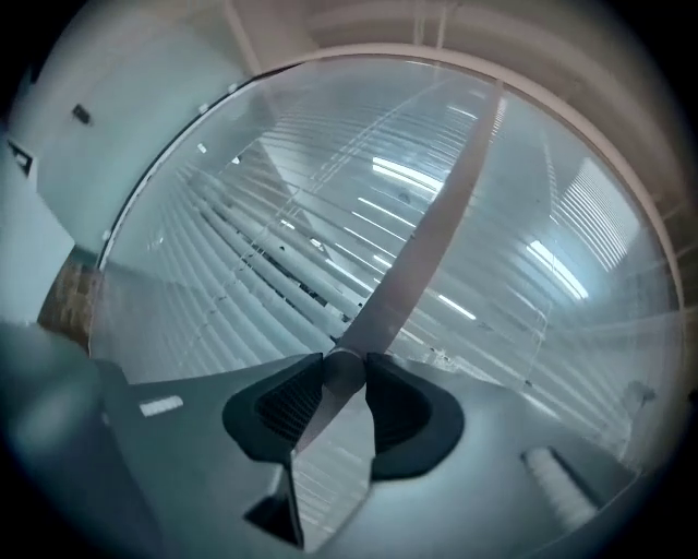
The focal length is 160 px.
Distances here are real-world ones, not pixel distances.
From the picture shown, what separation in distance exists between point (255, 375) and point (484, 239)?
214 mm

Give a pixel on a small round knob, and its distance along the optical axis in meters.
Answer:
(340,376), 0.096 meters

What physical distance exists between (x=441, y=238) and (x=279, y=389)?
133 mm

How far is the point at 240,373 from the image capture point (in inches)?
2.39

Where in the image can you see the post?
(436, 219)

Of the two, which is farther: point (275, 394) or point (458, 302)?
point (458, 302)

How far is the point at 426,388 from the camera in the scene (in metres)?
0.058

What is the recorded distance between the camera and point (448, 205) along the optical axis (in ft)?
0.373

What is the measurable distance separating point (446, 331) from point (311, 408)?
0.119 meters

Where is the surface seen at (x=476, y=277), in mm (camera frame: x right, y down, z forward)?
(120, 3, 131)

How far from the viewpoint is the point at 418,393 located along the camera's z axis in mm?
57

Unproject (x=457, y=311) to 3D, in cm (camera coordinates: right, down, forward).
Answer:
(9.7, 3.2, 12.7)

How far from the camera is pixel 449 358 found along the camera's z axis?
0.388 feet

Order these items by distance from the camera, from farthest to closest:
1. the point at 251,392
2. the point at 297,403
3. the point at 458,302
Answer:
the point at 458,302 > the point at 297,403 > the point at 251,392

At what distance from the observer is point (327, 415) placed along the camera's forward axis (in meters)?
0.097

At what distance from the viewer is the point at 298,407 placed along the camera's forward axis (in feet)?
0.235

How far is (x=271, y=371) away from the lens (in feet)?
0.221

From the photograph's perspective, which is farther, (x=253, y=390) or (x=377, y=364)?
(x=377, y=364)

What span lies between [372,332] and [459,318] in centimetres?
8.4
